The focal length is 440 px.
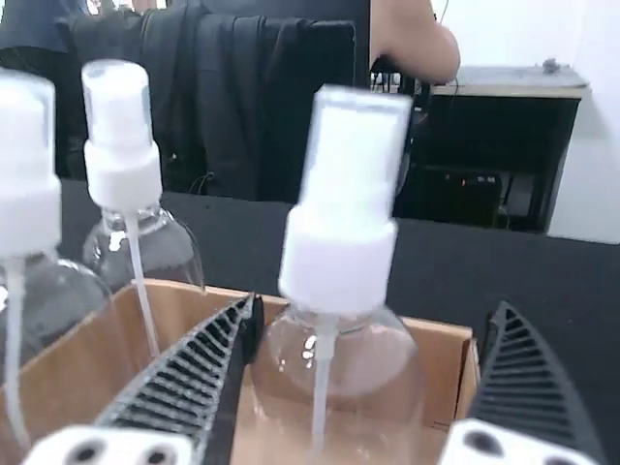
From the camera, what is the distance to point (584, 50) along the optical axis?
1.43m

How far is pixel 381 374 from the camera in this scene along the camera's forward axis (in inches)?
4.46

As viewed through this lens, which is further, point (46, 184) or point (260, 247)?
point (260, 247)

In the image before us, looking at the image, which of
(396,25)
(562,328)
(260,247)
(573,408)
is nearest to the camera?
(573,408)

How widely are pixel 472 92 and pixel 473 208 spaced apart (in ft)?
1.48

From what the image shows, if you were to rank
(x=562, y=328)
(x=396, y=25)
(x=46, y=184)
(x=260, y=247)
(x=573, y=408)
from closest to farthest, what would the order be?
(x=573, y=408) → (x=46, y=184) → (x=562, y=328) → (x=260, y=247) → (x=396, y=25)

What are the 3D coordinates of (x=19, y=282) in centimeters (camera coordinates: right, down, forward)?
(-7.3, 1.4, 11.3)

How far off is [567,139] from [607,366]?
161.1cm

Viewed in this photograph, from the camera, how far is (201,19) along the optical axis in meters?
0.52

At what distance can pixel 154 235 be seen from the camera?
142 millimetres

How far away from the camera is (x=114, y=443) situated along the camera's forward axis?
0.07 m

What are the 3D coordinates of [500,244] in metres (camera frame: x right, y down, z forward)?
(0.139, 0.013, 0.316)

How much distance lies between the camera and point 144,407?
0.09m

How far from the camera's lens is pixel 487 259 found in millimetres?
299

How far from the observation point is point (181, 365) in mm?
96

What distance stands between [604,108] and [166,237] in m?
1.74

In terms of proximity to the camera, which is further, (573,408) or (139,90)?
(139,90)

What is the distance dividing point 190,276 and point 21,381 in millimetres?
56

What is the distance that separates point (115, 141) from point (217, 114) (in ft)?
1.47

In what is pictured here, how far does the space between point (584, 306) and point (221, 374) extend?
235 mm

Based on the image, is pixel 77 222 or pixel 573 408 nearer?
pixel 573 408

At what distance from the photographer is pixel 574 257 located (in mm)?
296

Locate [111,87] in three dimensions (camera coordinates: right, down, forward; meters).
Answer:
(-0.052, -0.038, 0.119)
